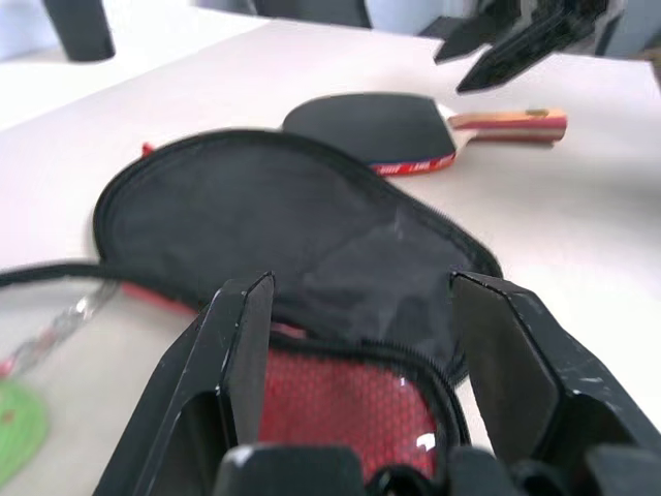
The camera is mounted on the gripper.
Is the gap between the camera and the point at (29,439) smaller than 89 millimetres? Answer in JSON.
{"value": false}
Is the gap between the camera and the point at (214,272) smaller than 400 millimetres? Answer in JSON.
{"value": true}
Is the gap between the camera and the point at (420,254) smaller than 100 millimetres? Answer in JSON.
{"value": false}
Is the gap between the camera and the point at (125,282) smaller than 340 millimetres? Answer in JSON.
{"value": true}
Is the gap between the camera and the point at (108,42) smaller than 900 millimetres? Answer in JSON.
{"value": true}
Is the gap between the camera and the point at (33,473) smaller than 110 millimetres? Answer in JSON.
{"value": false}
